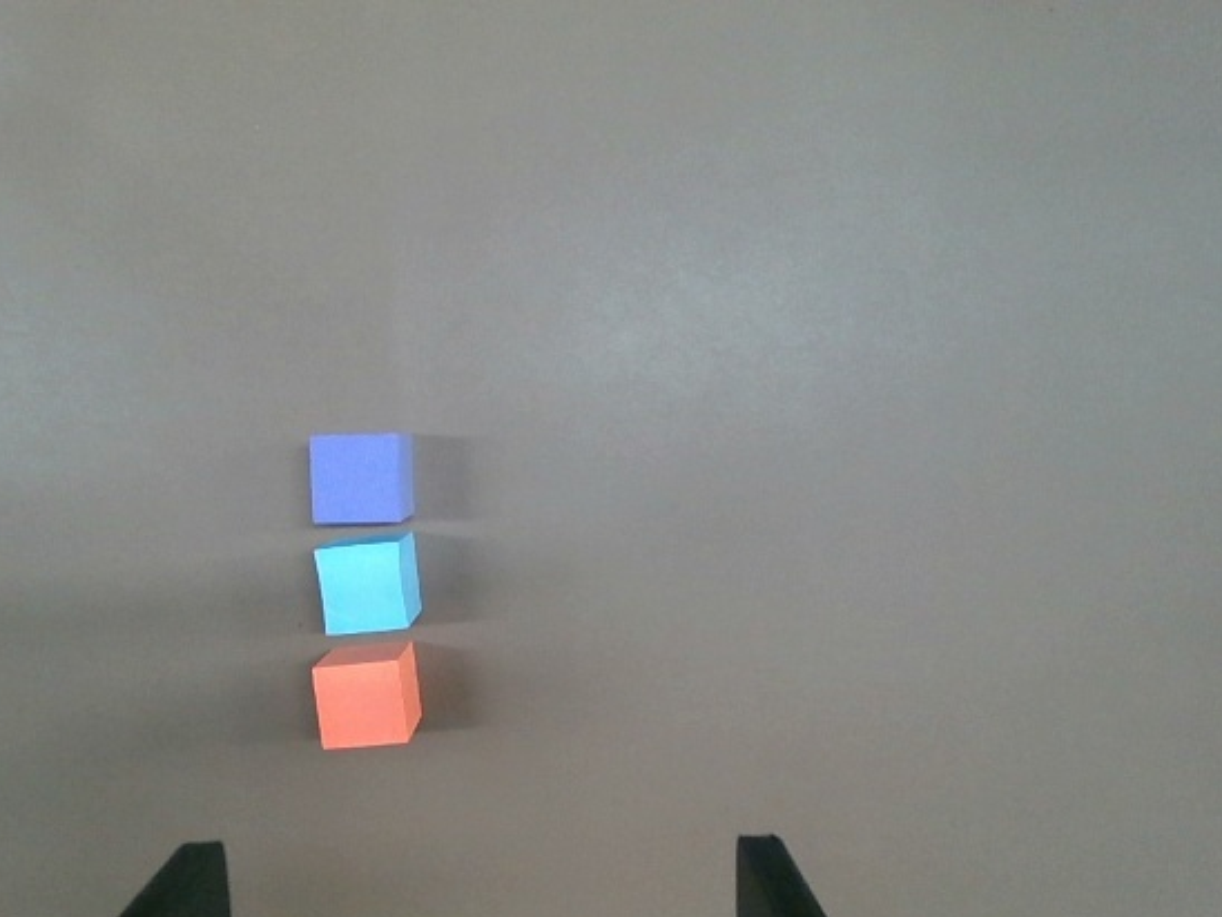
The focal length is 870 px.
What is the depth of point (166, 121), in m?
0.614
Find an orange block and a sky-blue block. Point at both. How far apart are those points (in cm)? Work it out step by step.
Orange block: pixel (364, 686), depth: about 60.5 cm
Sky-blue block: pixel (369, 581), depth: about 59.5 cm
Difference in the image plane: about 7.4 cm
Depth difference = 60.5 - 59.5 = 1.0 cm
Distance = sqrt(difference in the image plane^2 + depth difference^2) = sqrt(7.4^2 + 1.0^2) = 7.5 cm
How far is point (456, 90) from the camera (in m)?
0.606
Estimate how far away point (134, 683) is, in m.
0.674
